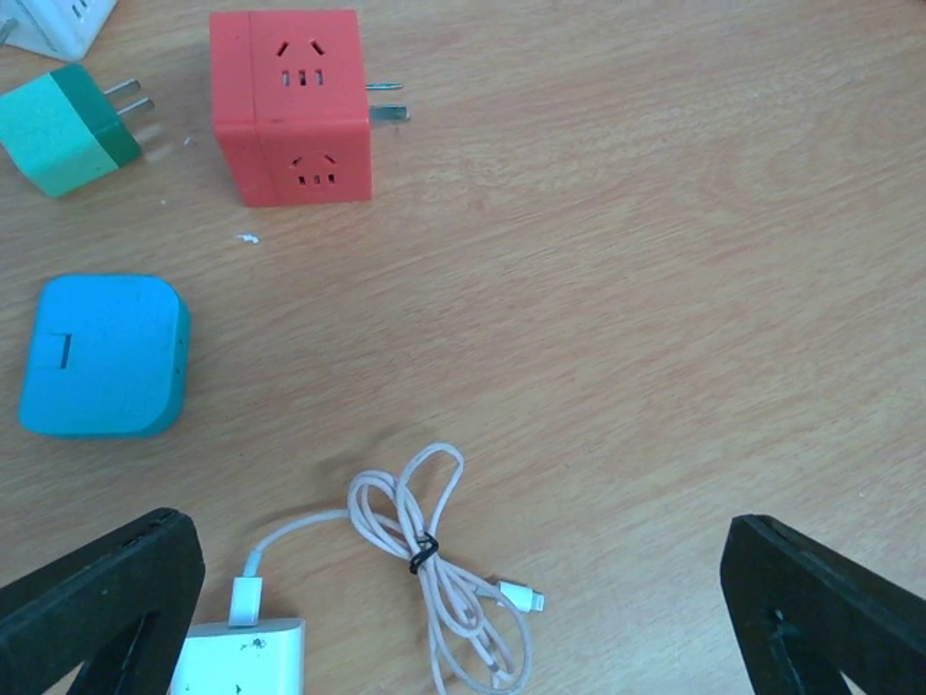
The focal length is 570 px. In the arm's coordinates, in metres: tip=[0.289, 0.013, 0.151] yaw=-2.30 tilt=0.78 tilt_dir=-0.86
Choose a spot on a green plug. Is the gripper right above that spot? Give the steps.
Green plug: pixel (65, 136)
Where the gripper would land: (420, 537)
Error right in the image ≈ -0.155 m
Error up in the image ≈ 0.157 m
Image right, in the arm's axes = (cos(yaw), sin(yaw)) = (cos(-2.30), sin(-2.30)) = (-0.666, -0.746)
Image up, in the arm's axes = (-sin(yaw), cos(yaw)) = (0.746, -0.666)
Move = error right · image right + error up · image up = -0.155 · (-0.666, -0.746) + 0.157 · (0.746, -0.666) = (0.220, 0.011) m
Target = tip + move = (0.289, 0.013) + (0.220, 0.011) = (0.509, 0.024) m
Distance to move = √(0.220² + 0.011²) = 0.220 m
Lined up (within 0.02 m)? 0.220 ≥ 0.02, so no
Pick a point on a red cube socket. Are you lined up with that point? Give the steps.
Red cube socket: pixel (294, 116)
Where the gripper would land: (420, 537)
Error right in the image ≈ -0.055 m
Error up in the image ≈ 0.150 m
Image right, in the arm's axes = (cos(yaw), sin(yaw)) = (cos(-2.30), sin(-2.30)) = (-0.666, -0.746)
Image up, in the arm's axes = (-sin(yaw), cos(yaw)) = (0.746, -0.666)
Move = error right · image right + error up · image up = -0.055 · (-0.666, -0.746) + 0.150 · (0.746, -0.666) = (0.149, -0.059) m
Target = tip + move = (0.289, 0.013) + (0.149, -0.059) = (0.438, -0.046) m
Distance to move = √(0.149² + (-0.059)²) = 0.160 m
Lined up (within 0.02 m)? 0.160 ≥ 0.02, so no
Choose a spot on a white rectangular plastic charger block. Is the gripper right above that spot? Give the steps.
White rectangular plastic charger block: pixel (60, 29)
Where the gripper would land: (420, 537)
Error right in the image ≈ -0.171 m
Error up in the image ≈ 0.216 m
Image right, in the arm's axes = (cos(yaw), sin(yaw)) = (cos(-2.30), sin(-2.30)) = (-0.666, -0.746)
Image up, in the arm's axes = (-sin(yaw), cos(yaw)) = (0.746, -0.666)
Move = error right · image right + error up · image up = -0.171 · (-0.666, -0.746) + 0.216 · (0.746, -0.666) = (0.275, -0.016) m
Target = tip + move = (0.289, 0.013) + (0.275, -0.016) = (0.564, -0.003) m
Distance to move = √(0.275² + (-0.016)²) = 0.275 m
Lined up (within 0.02 m)? 0.275 ≥ 0.02, so no
